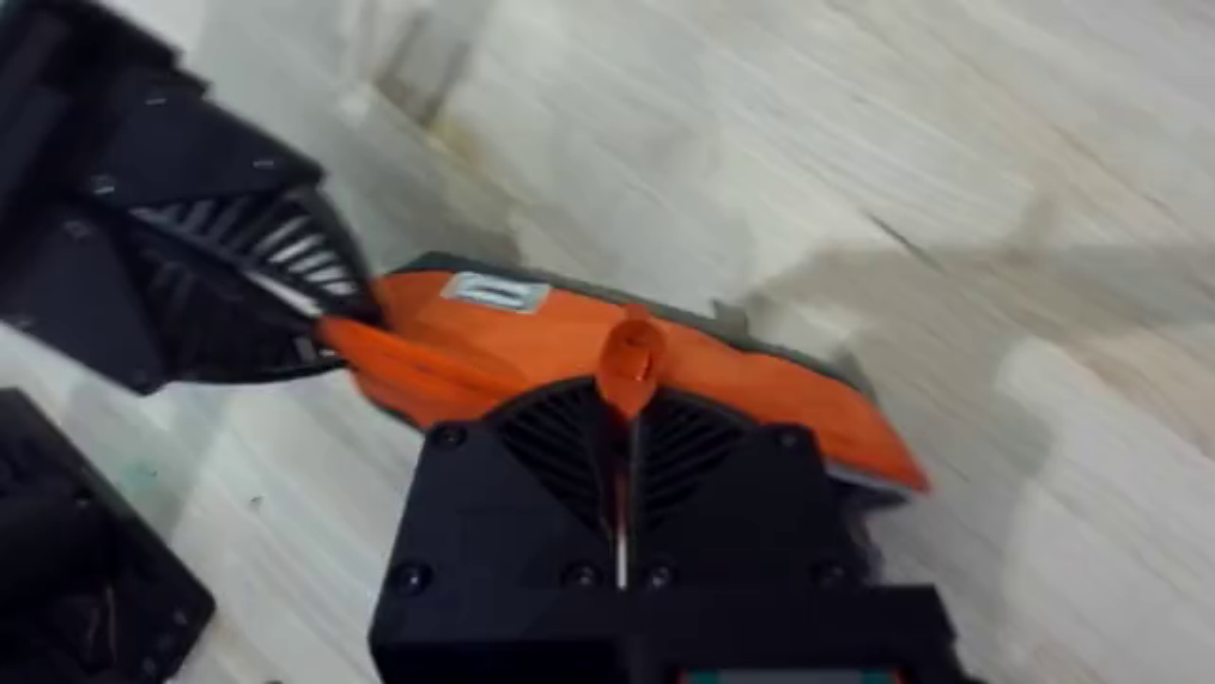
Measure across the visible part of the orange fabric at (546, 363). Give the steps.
Real size ≈ 18.4 cm
Opposite edges: (323, 335), (872, 404)
Size in the image = √((872 - 323)² + (404 - 335)²) = 553 px
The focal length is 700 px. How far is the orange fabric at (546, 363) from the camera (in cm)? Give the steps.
Distance from the camera = focal length · real size / size in the image = 700 · 18.4 / 553 = 23.3 cm
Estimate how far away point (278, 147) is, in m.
0.209
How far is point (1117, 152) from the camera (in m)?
0.264
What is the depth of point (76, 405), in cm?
42.1
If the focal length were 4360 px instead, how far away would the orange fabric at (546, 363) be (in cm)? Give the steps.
Distance from the camera = focal length · real size / size in the image = 4360 · 18.4 / 553 = 145.1 cm
